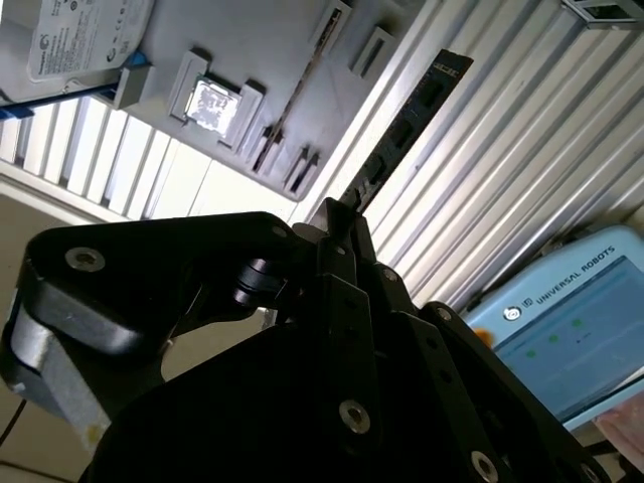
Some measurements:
- Checking: how far is the spot at (593,206) from my camera right now? Answer in cm. Return JSON.
- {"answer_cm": 36.4}
- Depth estimate for the spot at (444,355), please. Answer in cm. Return JSON.
- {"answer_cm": 8.8}
- How far back from the lens is the spot at (585,260)? Answer in cm. Return JSON.
- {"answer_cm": 35.1}
- Seen from the camera, which is farther off, the spot at (108,261) or the spot at (462,47)? Return JSON.
- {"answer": "spot at (462,47)"}
- How long would a straight line from the spot at (108,261) to the spot at (422,71) be? Answer in cm. Return JSON.
- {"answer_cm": 30.0}
- What's the range from the camera to the spot at (104,257)? Answer in cm. Return JSON.
- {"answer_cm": 7.5}
- depth of the spot at (422,71)
Answer in cm. Return JSON.
- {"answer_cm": 31.3}
